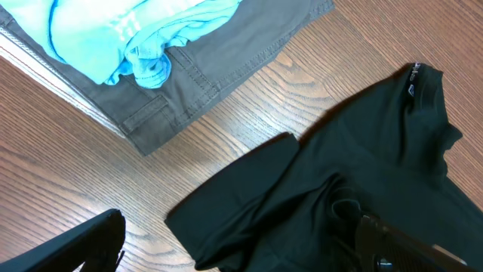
**Question:** Is the cloth at 262,230 to the left of the robot's fingers?
(A) Yes
(B) No
**Answer:** (B) No

**Question:** The cloth at 262,230 is staying where it is; to get the light blue garment at 108,36 there, must it go farther from the camera or closer to it?
(A) farther
(B) closer
**Answer:** (A) farther

**Question:** For a robot that picked up the light blue garment at 108,36, which way would it carry it to reach the cloth at 262,230, left or right in the frame?
(A) right
(B) left
**Answer:** (A) right

**Question:** Given a maximum fingertip travel of 10 centimeters, is the grey garment at 216,61 within reach of the gripper?
(A) Yes
(B) No
**Answer:** (B) No

**Question:** To reach the grey garment at 216,61, which vertical direction in the picture must the cloth at 262,230 travel?
(A) up
(B) down
**Answer:** (A) up

**Question:** which way does the cloth at 262,230 move in the image to get to the light blue garment at 108,36, up or down?
(A) up
(B) down
**Answer:** (A) up

